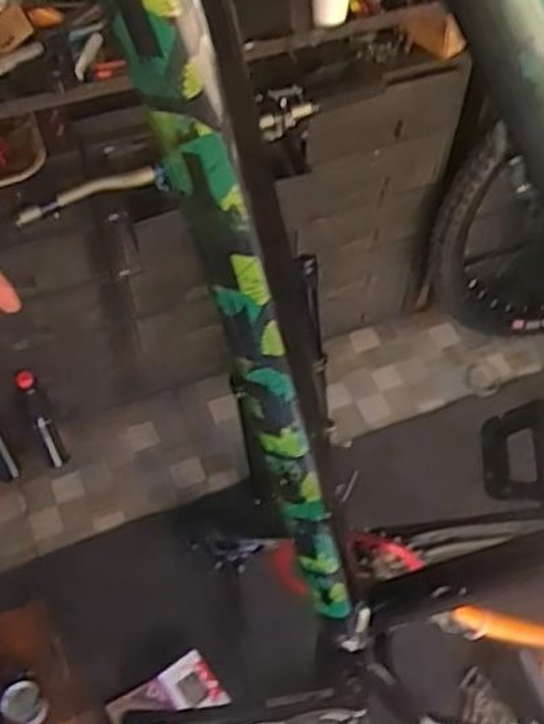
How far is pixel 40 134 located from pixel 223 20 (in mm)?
342

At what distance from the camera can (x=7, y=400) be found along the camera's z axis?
1742 mm

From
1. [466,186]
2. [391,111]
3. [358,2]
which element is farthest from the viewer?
[466,186]

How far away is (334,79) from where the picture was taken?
139.0 centimetres

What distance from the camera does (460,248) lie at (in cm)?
186.1

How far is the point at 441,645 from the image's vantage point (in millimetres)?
1619

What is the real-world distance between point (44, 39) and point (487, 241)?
3.754 ft

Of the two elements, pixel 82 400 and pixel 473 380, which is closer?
pixel 82 400

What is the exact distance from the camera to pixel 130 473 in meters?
1.875

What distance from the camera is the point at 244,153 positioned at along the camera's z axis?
1341mm

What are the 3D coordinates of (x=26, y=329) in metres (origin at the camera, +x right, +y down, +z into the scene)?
(-0.515, -0.067, 1.632)

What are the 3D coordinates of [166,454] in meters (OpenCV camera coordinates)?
(-0.254, 0.223, 1.890)

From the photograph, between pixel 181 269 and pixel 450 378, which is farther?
pixel 450 378

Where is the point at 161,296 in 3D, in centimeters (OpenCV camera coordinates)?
(-23.8, -14.1, 168.7)

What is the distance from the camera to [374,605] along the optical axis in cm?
61.3

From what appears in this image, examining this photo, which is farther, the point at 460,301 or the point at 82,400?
the point at 460,301

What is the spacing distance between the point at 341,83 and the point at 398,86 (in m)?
0.150

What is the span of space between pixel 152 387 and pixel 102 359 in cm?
16.0

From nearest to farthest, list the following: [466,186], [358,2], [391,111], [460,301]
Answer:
1. [358,2]
2. [391,111]
3. [466,186]
4. [460,301]

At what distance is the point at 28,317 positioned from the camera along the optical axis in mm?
1605

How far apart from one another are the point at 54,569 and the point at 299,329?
28.95 inches

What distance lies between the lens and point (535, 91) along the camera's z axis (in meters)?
0.278

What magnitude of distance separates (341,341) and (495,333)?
1.301ft
